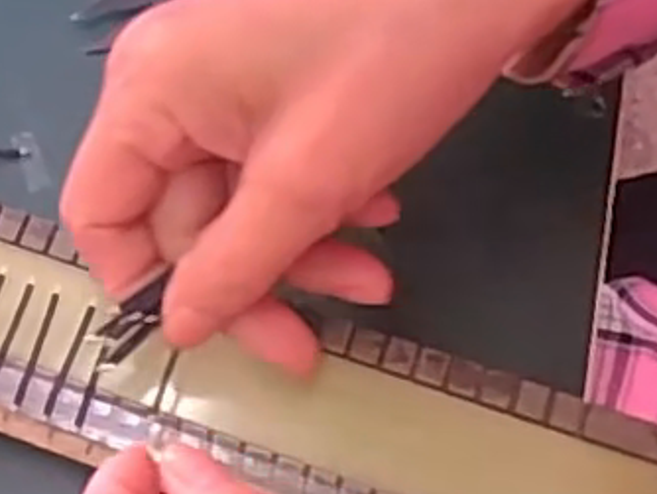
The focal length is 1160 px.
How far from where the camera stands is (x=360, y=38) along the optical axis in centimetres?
24.7

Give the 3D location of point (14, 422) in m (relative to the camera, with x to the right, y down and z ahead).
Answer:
(-0.081, 0.045, 0.290)

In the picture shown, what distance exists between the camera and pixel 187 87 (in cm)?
25.1

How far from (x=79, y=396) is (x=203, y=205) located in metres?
0.06

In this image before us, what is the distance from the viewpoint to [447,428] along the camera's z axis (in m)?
0.30

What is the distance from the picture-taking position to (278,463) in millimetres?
293

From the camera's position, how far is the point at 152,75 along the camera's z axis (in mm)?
251

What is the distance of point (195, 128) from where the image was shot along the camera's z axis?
256 mm

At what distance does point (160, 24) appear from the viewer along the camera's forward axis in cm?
25.3

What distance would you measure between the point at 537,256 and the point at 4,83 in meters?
0.17

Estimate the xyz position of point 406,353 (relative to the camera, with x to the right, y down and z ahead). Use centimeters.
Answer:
(2.0, 2.8, 30.5)

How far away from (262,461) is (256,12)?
113mm

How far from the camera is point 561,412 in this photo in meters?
0.30

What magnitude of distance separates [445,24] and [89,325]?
122 millimetres

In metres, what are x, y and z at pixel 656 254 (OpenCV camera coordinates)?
(0.139, 0.004, 0.527)

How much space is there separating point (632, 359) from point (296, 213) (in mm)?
239

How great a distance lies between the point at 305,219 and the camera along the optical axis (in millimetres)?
255
